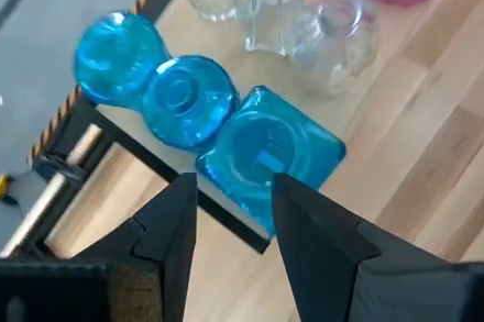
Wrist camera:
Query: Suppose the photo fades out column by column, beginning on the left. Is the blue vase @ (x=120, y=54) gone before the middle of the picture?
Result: yes
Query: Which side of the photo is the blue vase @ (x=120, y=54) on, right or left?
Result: left
